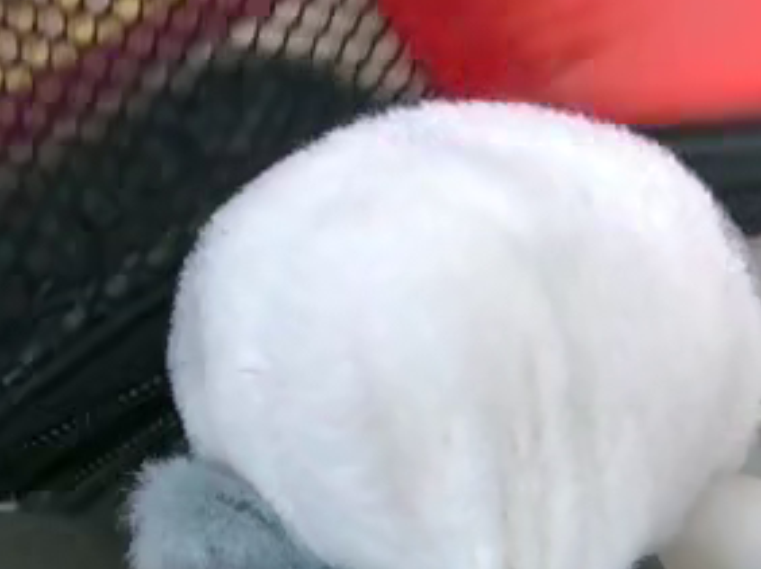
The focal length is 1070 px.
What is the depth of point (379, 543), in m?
0.074
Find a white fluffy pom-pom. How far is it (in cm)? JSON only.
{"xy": [476, 381], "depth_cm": 7.2}
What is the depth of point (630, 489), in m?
0.075
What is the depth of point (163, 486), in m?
0.099
